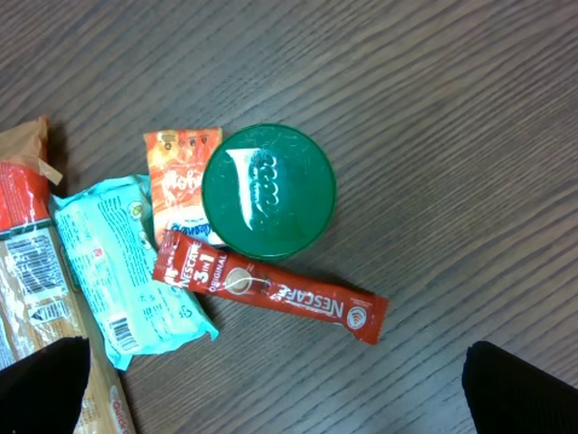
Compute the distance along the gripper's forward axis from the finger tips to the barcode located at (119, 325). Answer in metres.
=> It's 0.135 metres.
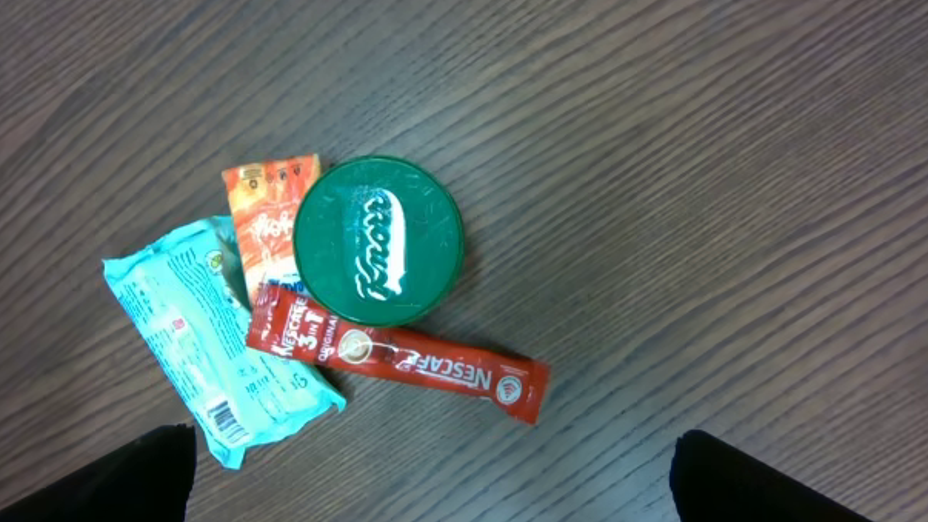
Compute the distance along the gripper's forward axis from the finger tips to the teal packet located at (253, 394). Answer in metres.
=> It's 0.137 metres.
